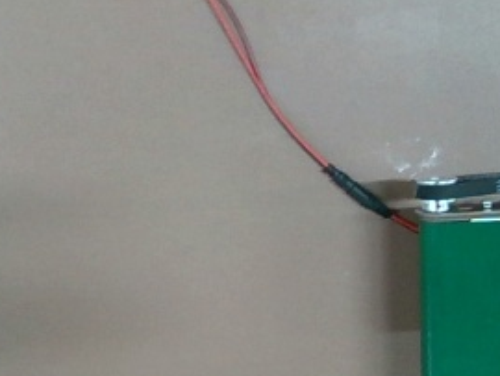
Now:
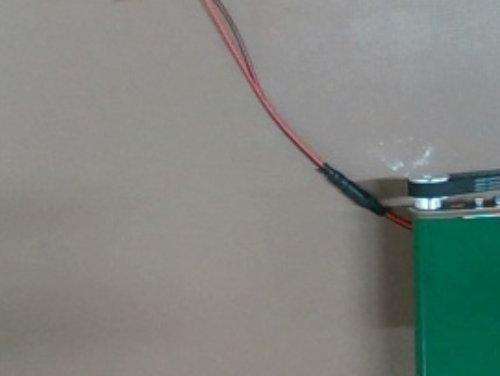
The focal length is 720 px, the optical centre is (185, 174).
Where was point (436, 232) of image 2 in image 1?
[442, 235]
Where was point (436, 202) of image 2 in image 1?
[443, 205]
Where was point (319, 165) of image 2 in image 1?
[324, 166]
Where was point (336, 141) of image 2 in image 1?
[341, 142]
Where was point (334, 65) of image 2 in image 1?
[340, 64]
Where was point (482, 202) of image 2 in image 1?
[490, 205]
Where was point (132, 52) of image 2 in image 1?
[134, 50]
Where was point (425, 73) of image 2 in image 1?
[432, 73]
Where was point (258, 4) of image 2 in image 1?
[263, 1]
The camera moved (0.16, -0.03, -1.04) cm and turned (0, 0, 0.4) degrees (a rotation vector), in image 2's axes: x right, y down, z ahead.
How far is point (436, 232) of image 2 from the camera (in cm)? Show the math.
Match in image 1: (442, 235)
Lens distortion: small
Corrected for the turn = (442, 235) rotated by (0, 0, -0.4) degrees = (442, 233)
Parallax in x = 442 - 436 = 6 px, too small to triangulate
Depth by eye ≈ 48.0 cm
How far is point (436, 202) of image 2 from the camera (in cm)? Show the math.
Match in image 1: (443, 205)
Lens distortion: small
Corrected for the turn = (443, 205) rotated by (0, 0, -0.4) degrees = (443, 203)
Parallax in x = 443 - 436 = 7 px, too small to triangulate
Depth by eye ≈ 48.1 cm
